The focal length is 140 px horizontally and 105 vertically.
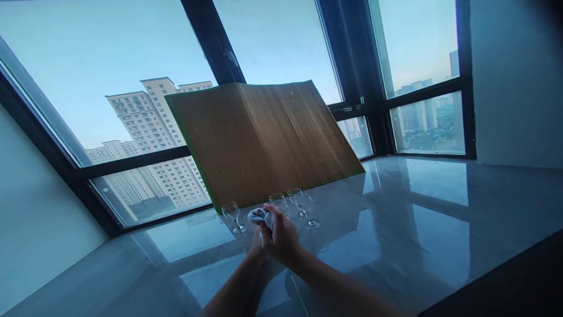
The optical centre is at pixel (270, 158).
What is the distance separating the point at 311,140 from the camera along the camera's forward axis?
78.2cm

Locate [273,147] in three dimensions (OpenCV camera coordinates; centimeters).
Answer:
(1.7, -7.8, 71.9)

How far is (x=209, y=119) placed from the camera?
69.9 cm

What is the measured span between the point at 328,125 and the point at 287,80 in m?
0.46

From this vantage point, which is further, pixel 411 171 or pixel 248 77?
pixel 411 171

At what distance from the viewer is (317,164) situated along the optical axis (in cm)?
75.3

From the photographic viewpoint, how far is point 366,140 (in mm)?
1020

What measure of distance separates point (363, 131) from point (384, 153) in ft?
0.89

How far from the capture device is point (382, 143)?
98.1 centimetres

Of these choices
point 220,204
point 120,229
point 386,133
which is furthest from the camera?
point 386,133

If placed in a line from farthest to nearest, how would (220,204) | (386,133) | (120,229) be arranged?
(386,133), (120,229), (220,204)

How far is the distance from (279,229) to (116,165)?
0.96 metres

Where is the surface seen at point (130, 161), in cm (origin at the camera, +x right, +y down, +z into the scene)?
(-75.3, 1.4, 73.5)

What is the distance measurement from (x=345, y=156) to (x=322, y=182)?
0.25 m

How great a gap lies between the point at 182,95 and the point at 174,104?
0.235ft

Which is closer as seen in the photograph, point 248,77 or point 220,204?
point 220,204

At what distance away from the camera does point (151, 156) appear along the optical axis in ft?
2.50

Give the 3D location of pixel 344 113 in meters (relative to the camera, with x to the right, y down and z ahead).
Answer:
(0.468, -0.381, 0.859)

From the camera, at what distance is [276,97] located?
2.568 ft

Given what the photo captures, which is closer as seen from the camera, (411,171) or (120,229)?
(120,229)

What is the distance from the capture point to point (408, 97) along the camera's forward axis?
2.672ft

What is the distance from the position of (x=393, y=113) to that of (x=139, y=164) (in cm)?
161.1

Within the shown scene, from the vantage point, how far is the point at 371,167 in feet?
3.54
